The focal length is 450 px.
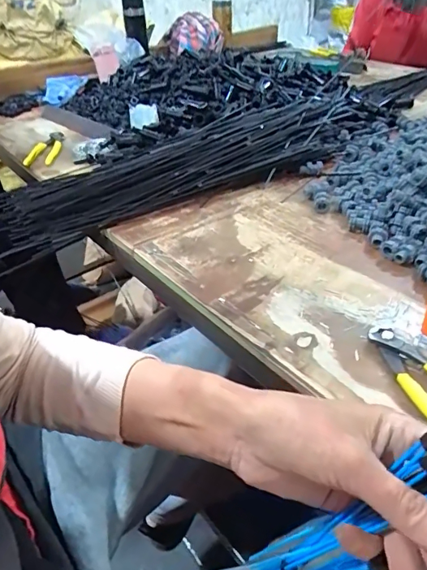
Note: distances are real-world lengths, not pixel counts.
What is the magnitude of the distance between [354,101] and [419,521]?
3.049ft

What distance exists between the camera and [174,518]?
0.799 m

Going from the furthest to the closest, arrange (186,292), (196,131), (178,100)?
(178,100)
(196,131)
(186,292)

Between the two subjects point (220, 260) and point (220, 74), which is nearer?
point (220, 260)

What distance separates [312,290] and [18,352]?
0.318 m

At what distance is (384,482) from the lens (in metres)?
0.217

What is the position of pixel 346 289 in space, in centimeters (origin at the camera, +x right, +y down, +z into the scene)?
(15.2, 0.5, 52.1)

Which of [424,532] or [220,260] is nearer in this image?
[424,532]

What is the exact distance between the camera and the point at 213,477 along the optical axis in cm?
80.1

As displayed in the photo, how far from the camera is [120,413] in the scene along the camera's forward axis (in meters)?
0.313

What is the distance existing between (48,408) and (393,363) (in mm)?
306

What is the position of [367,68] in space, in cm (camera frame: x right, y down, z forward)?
(43.6, -61.3, 128.6)

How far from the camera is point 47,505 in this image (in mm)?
429

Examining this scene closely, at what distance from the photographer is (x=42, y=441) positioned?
0.462 meters

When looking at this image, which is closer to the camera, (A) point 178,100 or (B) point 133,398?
(B) point 133,398

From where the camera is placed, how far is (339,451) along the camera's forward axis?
22.4 cm

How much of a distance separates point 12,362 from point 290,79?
37.02 inches

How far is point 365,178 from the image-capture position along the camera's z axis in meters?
0.711

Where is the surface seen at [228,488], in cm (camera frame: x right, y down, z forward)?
(2.6, 35.3, 78.9)

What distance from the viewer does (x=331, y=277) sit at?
540 millimetres

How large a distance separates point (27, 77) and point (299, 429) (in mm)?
1309

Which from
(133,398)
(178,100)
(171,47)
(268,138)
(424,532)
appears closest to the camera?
(424,532)

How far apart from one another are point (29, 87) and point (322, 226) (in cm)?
97.9
